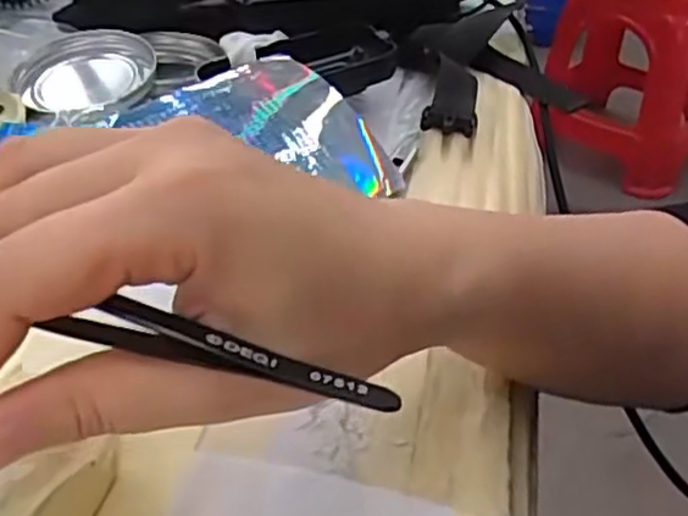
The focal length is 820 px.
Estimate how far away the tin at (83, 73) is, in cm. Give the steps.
Edge pixels: (10, 79), (156, 68)
True span ≈ 8.3 cm
Apparent span = √((156 - 10)² + (79 - 68)²) = 146 px
Distance = focal length × true span / apparent span = 820 × 8.3 / 146 = 46.6 cm
